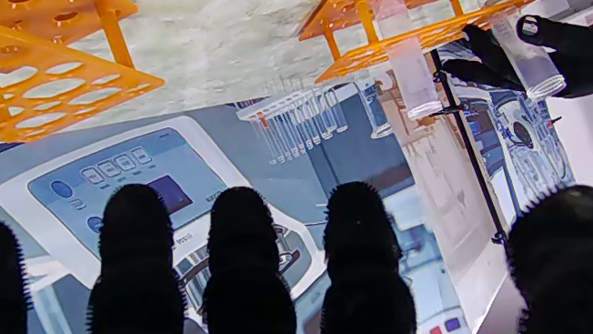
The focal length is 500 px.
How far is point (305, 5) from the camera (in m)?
0.428
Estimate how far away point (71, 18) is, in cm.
27.0
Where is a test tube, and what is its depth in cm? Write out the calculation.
Pixel: (368, 91)
Edge pixels: (365, 79), (382, 137)
Size in pixels = √((382 - 365)² + (137 - 79)²) = 60 px
True size ≈ 16.4 cm
Distance from the camera = focal length · true size / size in pixels = 500 · 16.4 / 60 = 136.7 cm
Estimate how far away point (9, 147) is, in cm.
65.7
